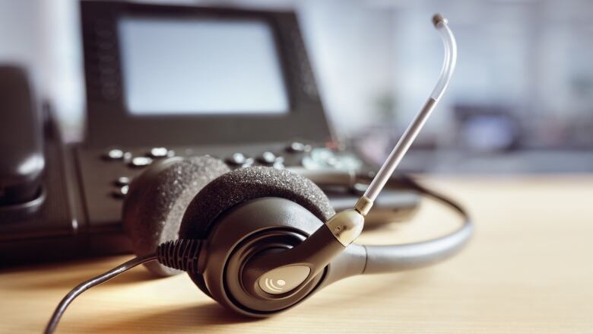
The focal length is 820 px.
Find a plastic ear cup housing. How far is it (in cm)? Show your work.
Position in the image: (243, 194)
Opposite edges: (184, 238), (313, 183)
Size in the image = sqrt((313 - 184)^2 + (238 - 183)^2) = 140 px
Real size: about 5.4 cm
Distance = focal length * real size / size in the image = 820 * 5.4 / 140 = 31.6 cm
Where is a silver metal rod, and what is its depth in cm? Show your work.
Position in the image: (416, 121)
Opposite edges: (364, 214), (454, 37)
Size in the image = sqrt((454 - 364)^2 + (214 - 37)^2) = 199 px
Real size: about 7.4 cm
Distance = focal length * real size / size in the image = 820 * 7.4 / 199 = 30.5 cm
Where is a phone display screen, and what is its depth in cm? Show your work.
Position in the image: (201, 66)
Opposite edges: (120, 58), (283, 75)
Size in the image = sqrt((283 - 120)^2 + (75 - 58)^2) = 164 px
Real size: about 10.5 cm
Distance = focal length * real size / size in the image = 820 * 10.5 / 164 = 52.5 cm
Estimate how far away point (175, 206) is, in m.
0.351
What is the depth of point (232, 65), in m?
0.536
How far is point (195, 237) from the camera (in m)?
0.317
